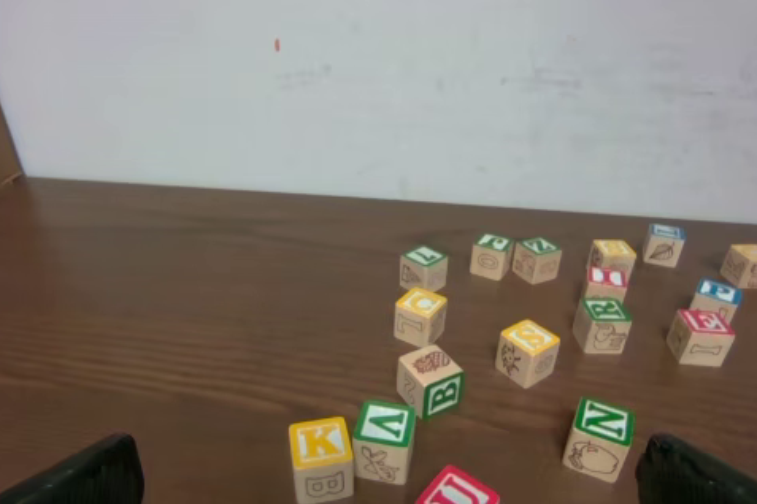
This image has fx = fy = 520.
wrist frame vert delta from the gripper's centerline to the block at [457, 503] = down: 12.5 cm
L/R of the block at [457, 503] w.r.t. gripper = right
